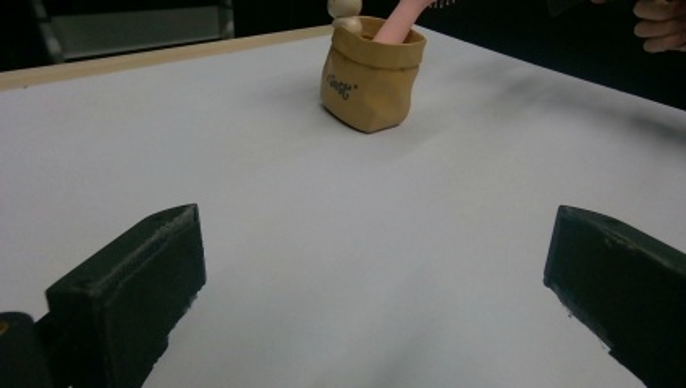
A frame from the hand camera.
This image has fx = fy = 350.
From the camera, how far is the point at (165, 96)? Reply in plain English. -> 31.0 centimetres or so.
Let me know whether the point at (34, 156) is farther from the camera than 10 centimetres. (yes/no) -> Yes.
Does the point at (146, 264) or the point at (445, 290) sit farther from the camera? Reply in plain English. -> The point at (445, 290) is further.
